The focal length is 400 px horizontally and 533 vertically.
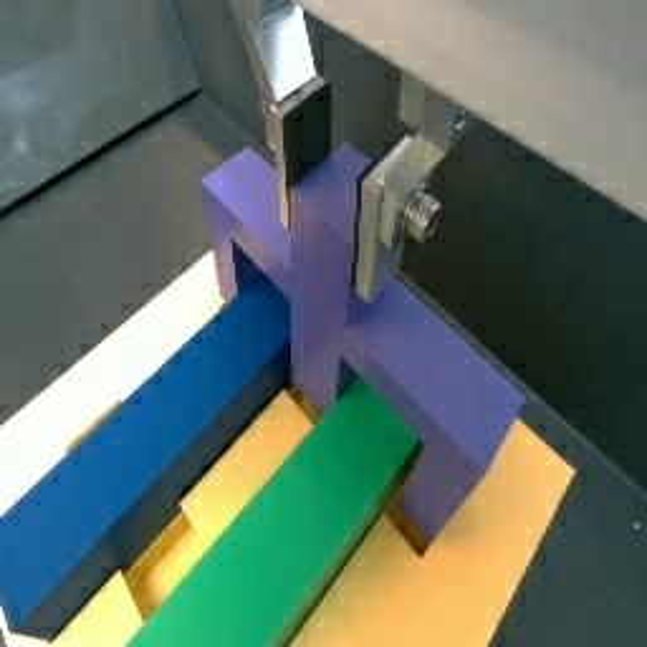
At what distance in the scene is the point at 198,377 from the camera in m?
0.20

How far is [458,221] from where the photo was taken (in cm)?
27.5

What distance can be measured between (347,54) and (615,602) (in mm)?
309

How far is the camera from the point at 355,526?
0.16 metres

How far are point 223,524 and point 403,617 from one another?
8.8cm

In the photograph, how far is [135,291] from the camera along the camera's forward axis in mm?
329

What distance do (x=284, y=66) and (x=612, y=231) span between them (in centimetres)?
19.1

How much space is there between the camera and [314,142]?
141 millimetres

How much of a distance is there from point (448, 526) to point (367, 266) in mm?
114

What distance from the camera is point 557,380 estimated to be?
0.854 feet

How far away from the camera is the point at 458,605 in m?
0.17

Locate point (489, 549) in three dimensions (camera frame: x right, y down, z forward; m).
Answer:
(0.080, 0.079, 0.181)

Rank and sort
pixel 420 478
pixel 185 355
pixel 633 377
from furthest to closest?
pixel 633 377
pixel 185 355
pixel 420 478

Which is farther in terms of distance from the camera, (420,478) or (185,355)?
(185,355)

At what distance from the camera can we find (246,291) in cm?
21.9

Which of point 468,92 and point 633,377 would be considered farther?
point 633,377

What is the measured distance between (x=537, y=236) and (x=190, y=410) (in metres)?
0.21

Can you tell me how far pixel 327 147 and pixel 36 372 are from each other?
0.27 meters

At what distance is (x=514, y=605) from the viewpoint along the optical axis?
0.712 ft

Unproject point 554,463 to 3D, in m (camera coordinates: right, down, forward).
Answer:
(0.121, 0.053, 0.198)

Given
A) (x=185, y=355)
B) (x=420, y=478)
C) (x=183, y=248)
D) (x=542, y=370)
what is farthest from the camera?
(x=183, y=248)

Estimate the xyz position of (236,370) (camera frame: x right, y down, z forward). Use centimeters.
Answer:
(-4.0, 1.8, 19.8)

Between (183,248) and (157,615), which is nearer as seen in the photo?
(157,615)
